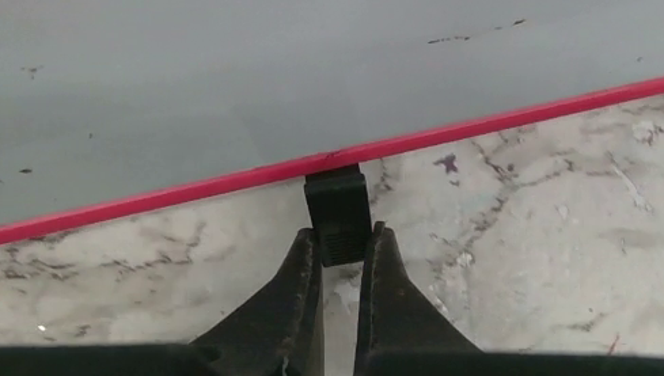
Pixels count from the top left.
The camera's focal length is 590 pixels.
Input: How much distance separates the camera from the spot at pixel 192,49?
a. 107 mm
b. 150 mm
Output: b
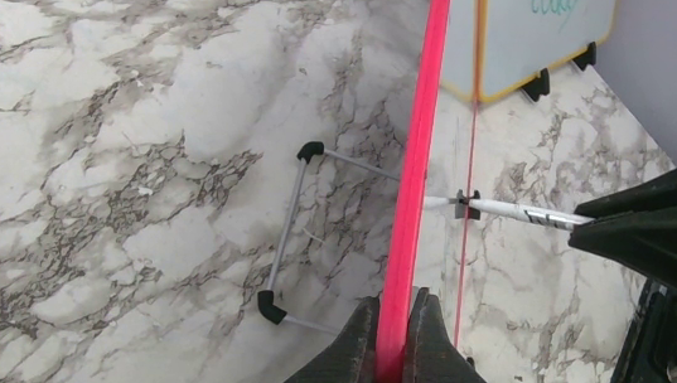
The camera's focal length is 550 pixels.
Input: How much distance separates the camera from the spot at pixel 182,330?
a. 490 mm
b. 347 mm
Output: b
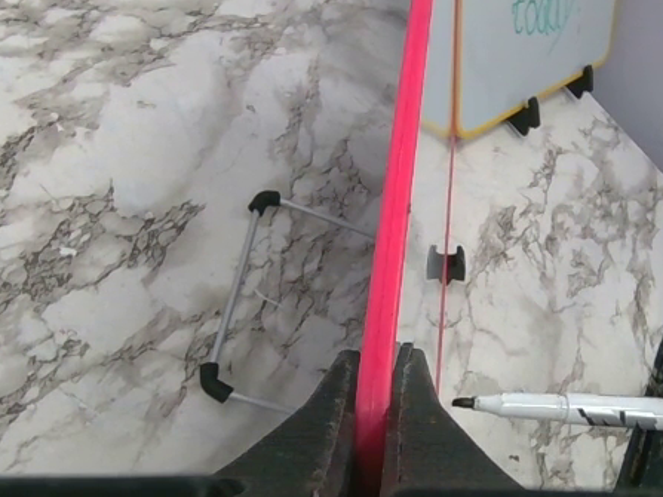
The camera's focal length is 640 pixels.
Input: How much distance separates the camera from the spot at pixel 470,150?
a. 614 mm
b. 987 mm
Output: a
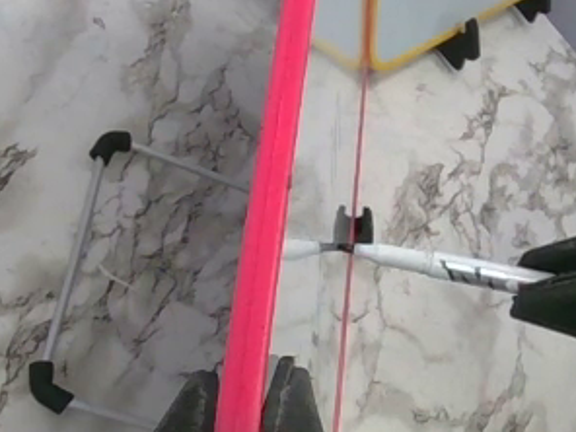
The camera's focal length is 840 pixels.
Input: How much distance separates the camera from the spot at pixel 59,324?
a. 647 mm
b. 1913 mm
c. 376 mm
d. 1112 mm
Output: c
